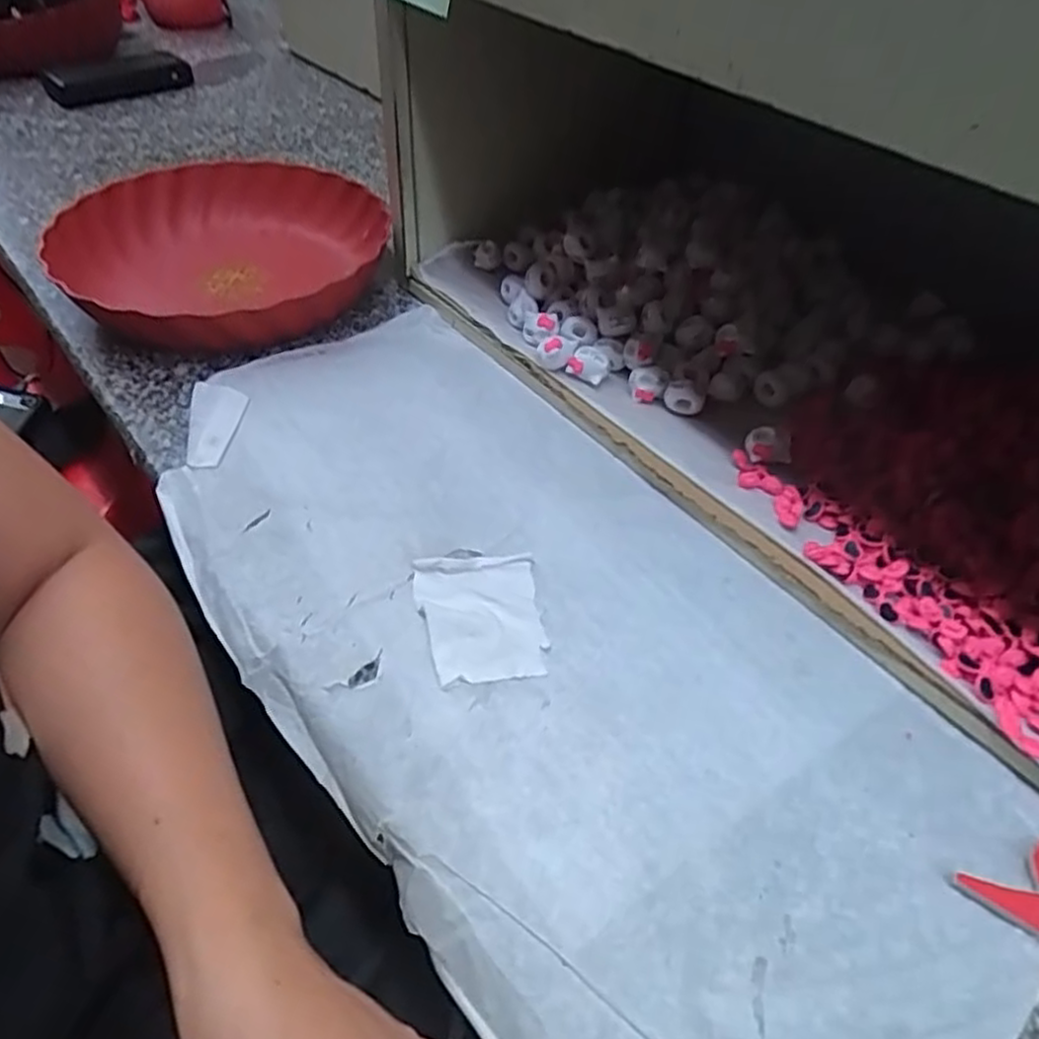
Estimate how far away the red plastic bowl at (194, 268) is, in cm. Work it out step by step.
Opposite edges: (40, 242), (387, 242)
Physical span ≈ 26.6 cm
Span in the image = 387 - 40 = 347 px
Focal length ≈ 720 px
Depth = focal length * physical span / span in the image = 720 * 26.6 / 347 = 55.2 cm
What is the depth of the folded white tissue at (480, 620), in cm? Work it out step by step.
Opposite edges: (419, 612), (540, 613)
Physical span ≈ 6.1 cm
Span in the image = sqrt((540 - 419)^2 + (613 - 612)^2) = 121 px
Depth = focal length * physical span / span in the image = 720 * 6.1 / 121 = 36.3 cm
